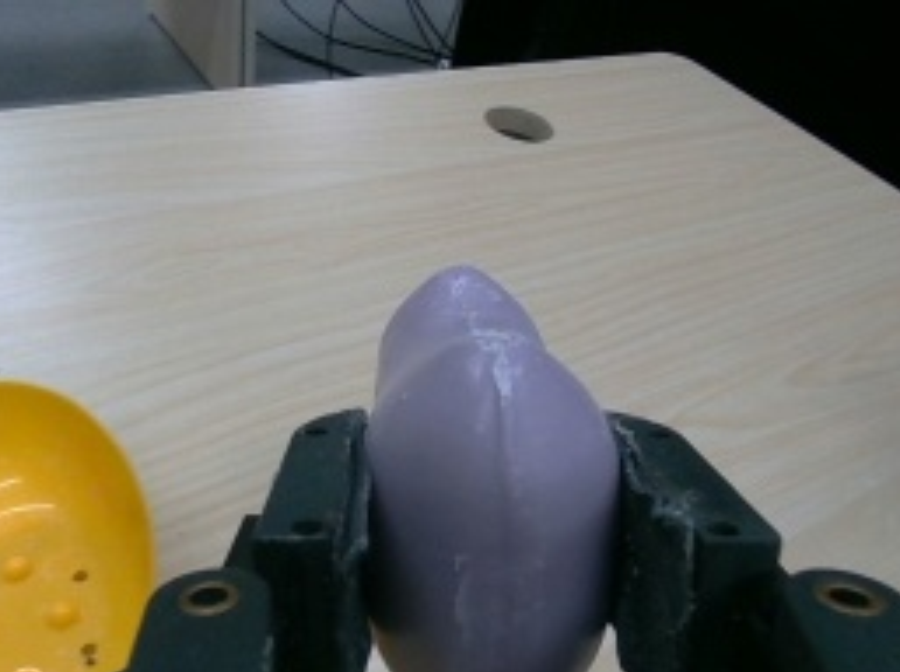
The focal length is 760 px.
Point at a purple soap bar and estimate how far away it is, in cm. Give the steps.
Location: (488, 435)
Edge pixels: (378, 503), (616, 508)
Size in pixels = √((616 − 378)² + (508 − 503)²) = 238 px
Actual size ≈ 2.7 cm
Distance = focal length × actual size / size in pixels = 760 × 2.7 / 238 = 8.6 cm
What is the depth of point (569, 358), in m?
0.37
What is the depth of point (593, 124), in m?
0.56
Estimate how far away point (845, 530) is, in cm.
32.6
